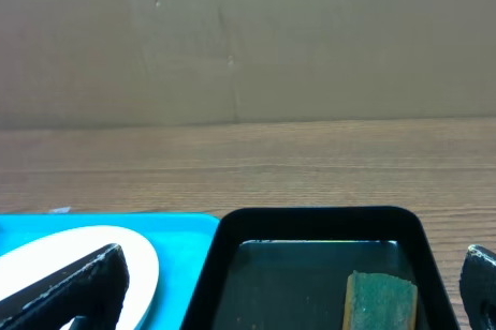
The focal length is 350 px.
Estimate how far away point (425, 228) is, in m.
0.365
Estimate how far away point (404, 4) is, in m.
0.538
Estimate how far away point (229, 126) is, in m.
0.645
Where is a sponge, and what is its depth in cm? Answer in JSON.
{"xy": [380, 300], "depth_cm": 25.9}
